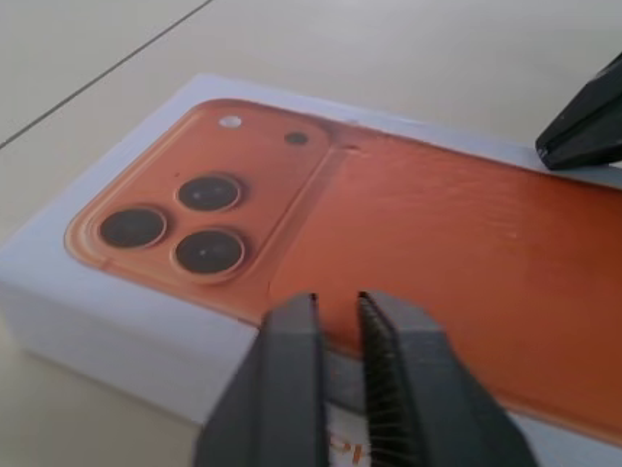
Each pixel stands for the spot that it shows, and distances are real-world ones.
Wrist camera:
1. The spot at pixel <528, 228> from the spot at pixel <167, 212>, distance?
8.2 cm
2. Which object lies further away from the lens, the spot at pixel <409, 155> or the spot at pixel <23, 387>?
the spot at pixel <409, 155>
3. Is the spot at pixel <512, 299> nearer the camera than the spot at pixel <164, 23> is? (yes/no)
yes
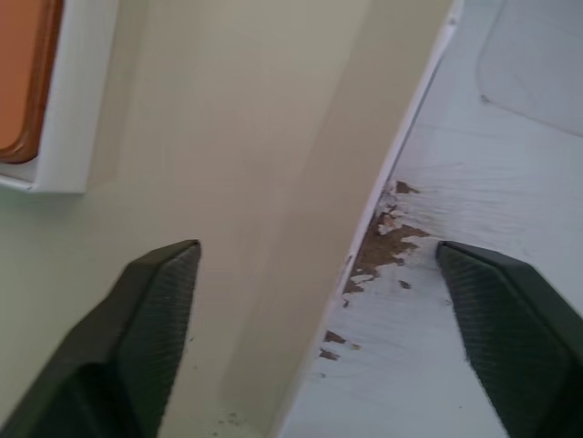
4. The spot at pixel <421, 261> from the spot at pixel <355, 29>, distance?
7.1 cm
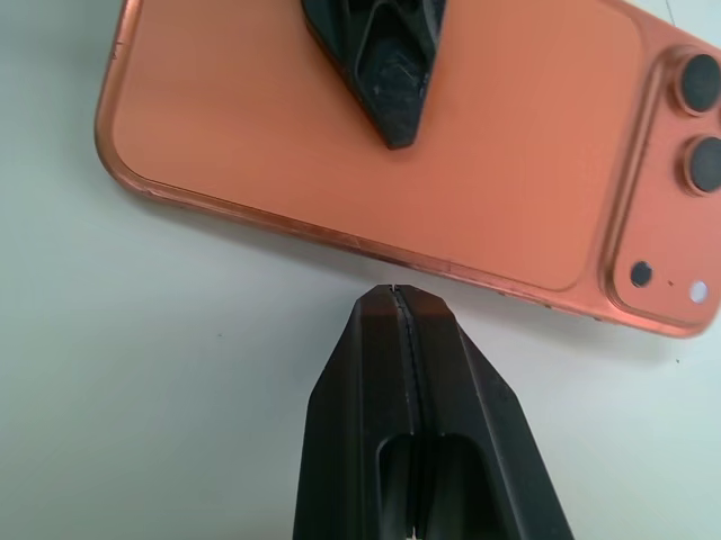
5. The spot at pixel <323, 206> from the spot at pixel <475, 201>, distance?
3.5 cm
